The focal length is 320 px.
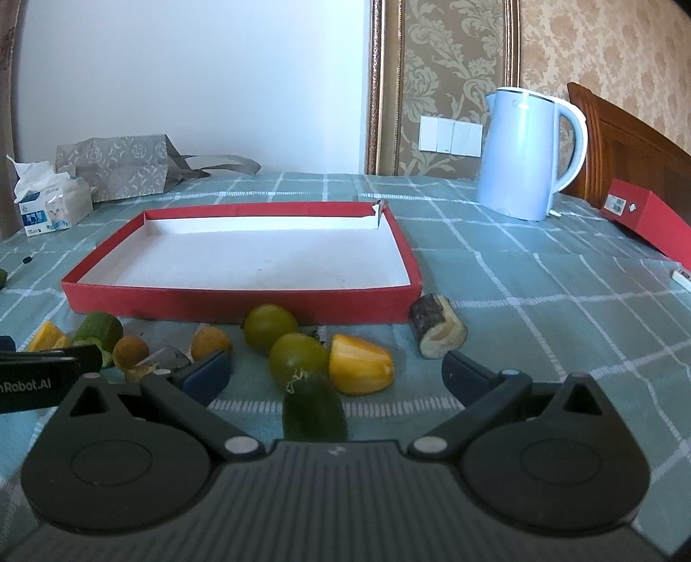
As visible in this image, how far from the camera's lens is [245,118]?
2.470 feet

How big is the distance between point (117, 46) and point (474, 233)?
104.1 cm

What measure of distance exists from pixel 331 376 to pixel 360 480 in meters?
0.133

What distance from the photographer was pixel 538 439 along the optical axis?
0.164 ft

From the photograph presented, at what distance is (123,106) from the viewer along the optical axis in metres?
0.687

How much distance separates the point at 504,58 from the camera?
613mm

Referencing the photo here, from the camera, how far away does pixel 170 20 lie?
1.919 ft

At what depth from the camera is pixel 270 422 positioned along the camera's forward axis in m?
0.161

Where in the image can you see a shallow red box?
[242,304]

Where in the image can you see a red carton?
(647, 219)

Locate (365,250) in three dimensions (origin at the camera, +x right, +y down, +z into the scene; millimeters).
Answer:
(32, -25, 343)

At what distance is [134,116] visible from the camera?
709mm

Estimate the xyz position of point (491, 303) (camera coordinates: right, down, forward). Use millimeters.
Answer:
(141, 27, 268)

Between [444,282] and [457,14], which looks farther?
[457,14]

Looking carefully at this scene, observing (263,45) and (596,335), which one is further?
(263,45)

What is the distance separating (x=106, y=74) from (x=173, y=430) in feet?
3.480

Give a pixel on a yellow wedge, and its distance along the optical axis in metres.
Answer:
[360,365], 0.175 metres

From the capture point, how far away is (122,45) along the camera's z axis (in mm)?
594

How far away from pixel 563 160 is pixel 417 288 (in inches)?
36.05

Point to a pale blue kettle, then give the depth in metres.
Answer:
[527, 151], 0.450 metres

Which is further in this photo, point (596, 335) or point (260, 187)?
point (260, 187)
